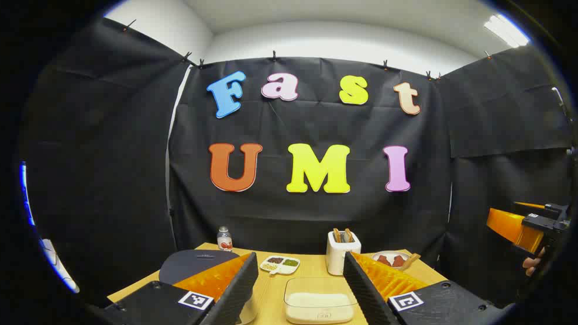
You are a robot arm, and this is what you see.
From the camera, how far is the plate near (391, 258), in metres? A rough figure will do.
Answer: 0.64
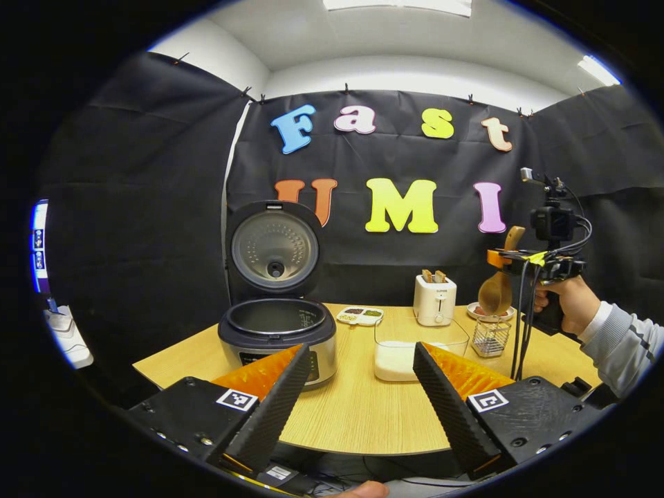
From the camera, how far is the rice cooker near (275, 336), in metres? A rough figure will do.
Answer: 0.32
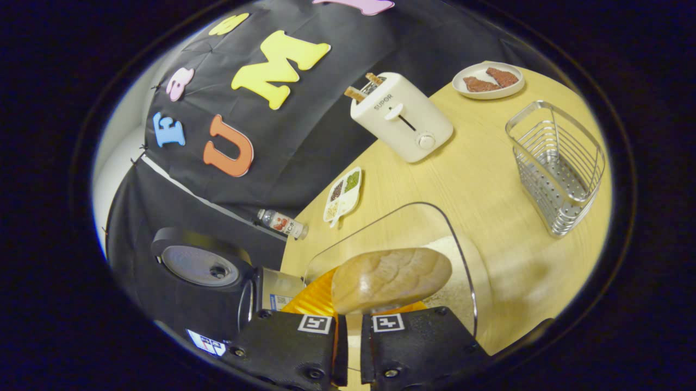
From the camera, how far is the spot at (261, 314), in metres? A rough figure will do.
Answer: 0.06
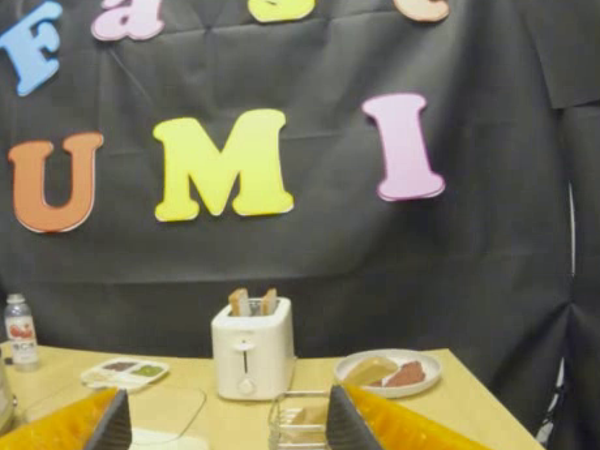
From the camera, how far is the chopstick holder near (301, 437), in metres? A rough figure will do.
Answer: 0.43
